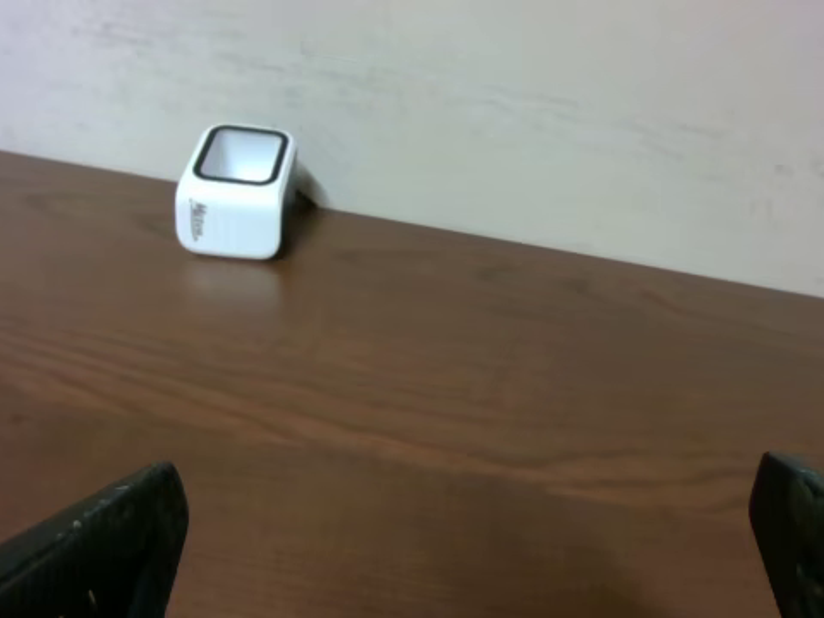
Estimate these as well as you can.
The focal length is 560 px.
Robot, is the white barcode scanner at 236,187 under 100 cm from your finger tips?
Yes.
